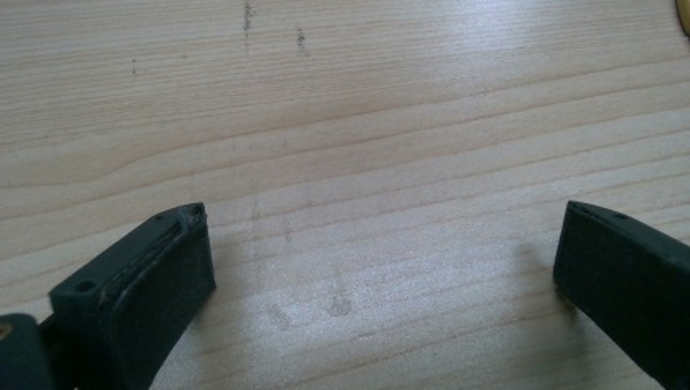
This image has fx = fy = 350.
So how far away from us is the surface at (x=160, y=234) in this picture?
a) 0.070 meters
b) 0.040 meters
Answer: a
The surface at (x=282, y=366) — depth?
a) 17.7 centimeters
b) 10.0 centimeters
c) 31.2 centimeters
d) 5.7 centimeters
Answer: b
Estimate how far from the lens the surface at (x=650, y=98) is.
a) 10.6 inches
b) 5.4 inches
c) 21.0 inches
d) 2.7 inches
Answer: b
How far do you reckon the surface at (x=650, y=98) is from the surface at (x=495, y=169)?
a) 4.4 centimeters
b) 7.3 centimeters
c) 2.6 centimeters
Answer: b
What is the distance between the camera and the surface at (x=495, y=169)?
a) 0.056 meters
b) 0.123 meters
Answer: b
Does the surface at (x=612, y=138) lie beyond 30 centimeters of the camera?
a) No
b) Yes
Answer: a
